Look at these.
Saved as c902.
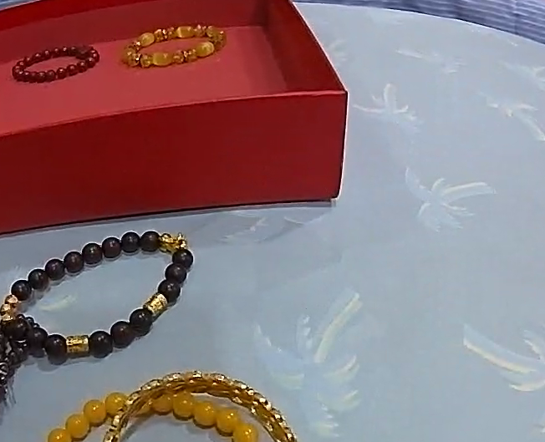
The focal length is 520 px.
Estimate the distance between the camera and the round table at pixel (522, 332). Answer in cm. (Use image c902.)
approximately 17 cm
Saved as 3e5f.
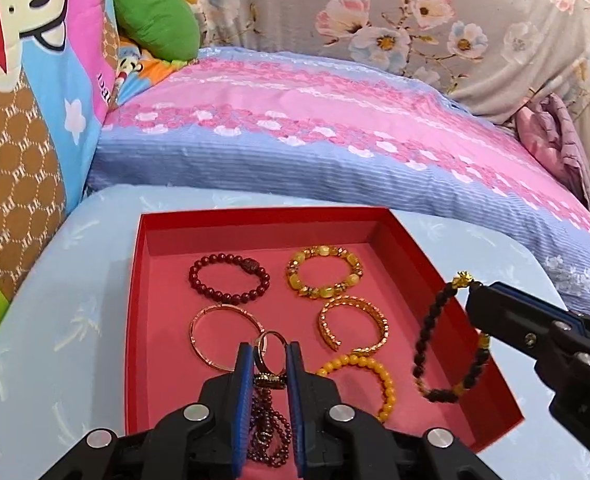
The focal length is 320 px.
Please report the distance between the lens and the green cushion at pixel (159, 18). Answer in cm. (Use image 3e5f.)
approximately 61 cm
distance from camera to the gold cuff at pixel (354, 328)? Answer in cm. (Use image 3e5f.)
approximately 25 cm
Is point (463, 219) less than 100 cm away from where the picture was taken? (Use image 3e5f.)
yep
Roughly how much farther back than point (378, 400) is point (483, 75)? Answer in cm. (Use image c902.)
approximately 19 cm
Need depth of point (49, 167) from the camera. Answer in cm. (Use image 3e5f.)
approximately 25 cm
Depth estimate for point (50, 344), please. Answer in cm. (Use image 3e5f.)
approximately 18 cm
